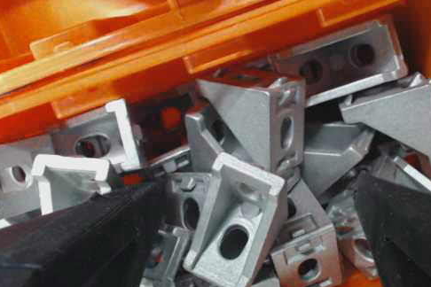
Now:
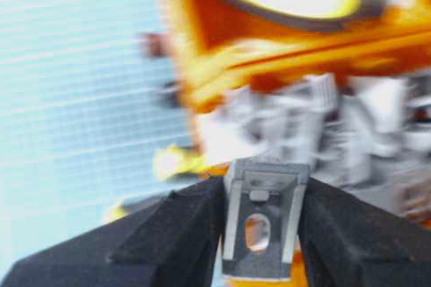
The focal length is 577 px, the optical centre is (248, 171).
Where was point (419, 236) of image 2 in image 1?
on the gripper
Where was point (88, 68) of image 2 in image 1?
out of view
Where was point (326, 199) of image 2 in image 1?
on the gripper
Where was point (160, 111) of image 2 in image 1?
hidden
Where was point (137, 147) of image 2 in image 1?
hidden
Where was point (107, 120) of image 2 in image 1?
out of view
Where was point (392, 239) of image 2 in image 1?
on the gripper
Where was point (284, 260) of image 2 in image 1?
moved
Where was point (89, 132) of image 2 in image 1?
out of view
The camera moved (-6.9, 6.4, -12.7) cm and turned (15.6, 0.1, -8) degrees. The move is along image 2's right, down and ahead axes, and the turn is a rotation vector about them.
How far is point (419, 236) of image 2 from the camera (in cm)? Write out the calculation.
In image 1: it moves with the camera, so can't triangulate
Estimated depth ≈ 9.2 cm
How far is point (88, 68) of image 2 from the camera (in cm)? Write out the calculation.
In image 1: out of view, so can't triangulate
Estimated depth ≈ 54.5 cm
